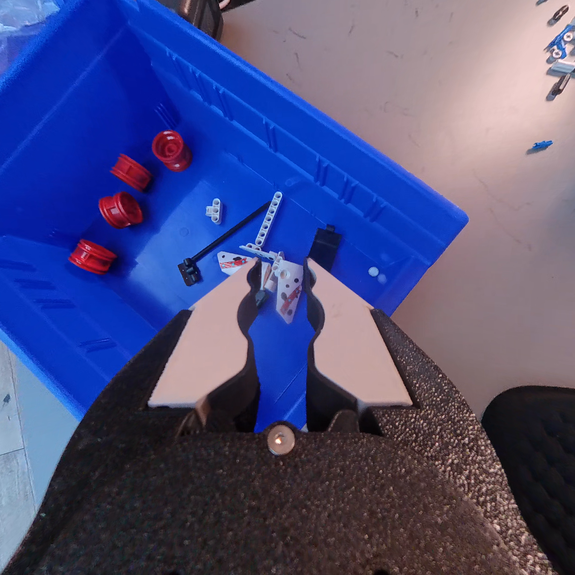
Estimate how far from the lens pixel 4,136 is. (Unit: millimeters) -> 169
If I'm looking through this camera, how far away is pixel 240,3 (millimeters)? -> 264
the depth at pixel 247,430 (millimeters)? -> 204
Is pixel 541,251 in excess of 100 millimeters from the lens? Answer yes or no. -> yes
